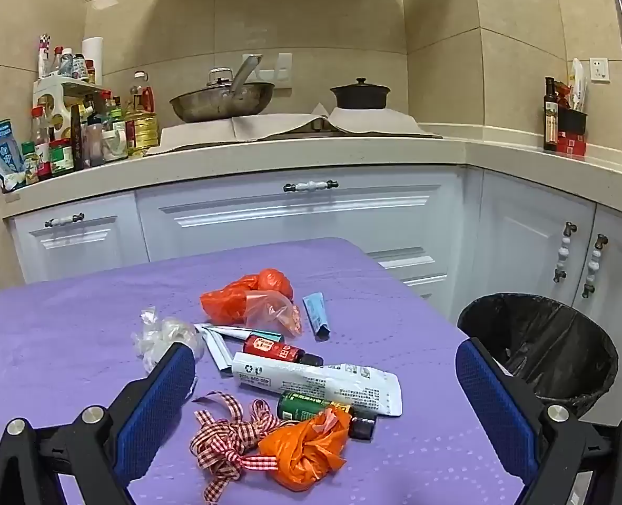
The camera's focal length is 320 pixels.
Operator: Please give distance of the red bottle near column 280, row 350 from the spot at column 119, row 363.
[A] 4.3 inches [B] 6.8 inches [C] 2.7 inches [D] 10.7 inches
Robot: B
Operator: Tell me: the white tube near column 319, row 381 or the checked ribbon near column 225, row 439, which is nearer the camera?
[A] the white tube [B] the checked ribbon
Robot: B
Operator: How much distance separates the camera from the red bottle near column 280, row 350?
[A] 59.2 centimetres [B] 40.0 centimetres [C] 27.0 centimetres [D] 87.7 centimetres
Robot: C
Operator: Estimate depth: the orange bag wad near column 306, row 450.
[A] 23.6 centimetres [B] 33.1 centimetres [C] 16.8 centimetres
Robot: C
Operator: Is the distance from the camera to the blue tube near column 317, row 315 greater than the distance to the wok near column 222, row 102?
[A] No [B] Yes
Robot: A
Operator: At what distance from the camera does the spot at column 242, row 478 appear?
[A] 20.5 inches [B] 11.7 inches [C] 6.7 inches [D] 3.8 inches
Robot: C
